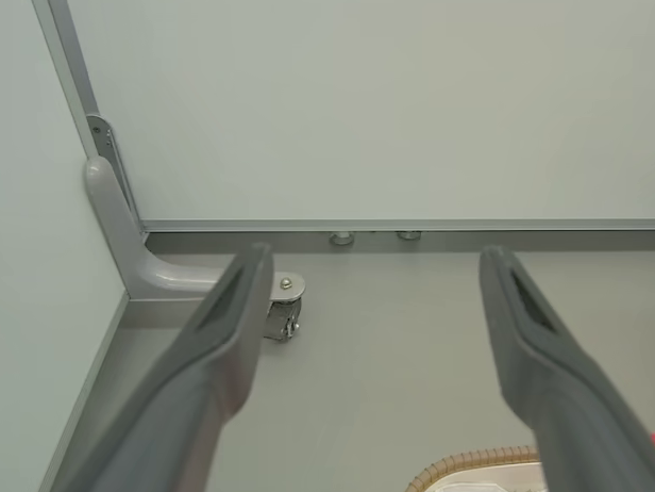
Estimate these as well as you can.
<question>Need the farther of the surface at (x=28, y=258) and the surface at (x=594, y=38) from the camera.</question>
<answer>The surface at (x=594, y=38).</answer>
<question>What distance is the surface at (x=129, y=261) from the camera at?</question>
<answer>60.5 cm.</answer>
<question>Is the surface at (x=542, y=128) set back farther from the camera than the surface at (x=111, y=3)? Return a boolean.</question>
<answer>True</answer>
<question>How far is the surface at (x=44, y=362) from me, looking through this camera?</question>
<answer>46.5 cm.</answer>
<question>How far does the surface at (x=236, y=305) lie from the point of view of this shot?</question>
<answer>8.9 cm.</answer>
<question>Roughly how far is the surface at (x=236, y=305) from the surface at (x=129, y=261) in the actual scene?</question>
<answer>55.6 cm.</answer>
